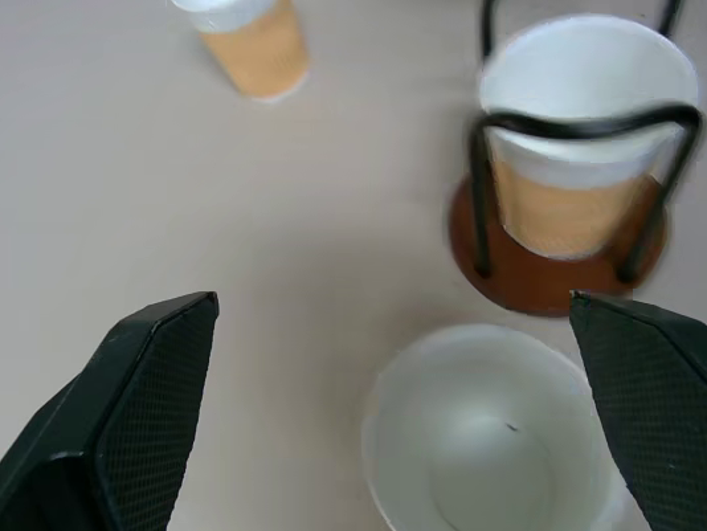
camera-nearest of the holder at (548, 280) and the surface at (134, 525):
The surface at (134, 525)
distance from camera to the surface at (503, 272):
0.260 m
shallower of the surface at (409, 260) and the surface at (678, 401):
The surface at (678, 401)
sensor-to-surface at (659, 379) distance:
0.076 m
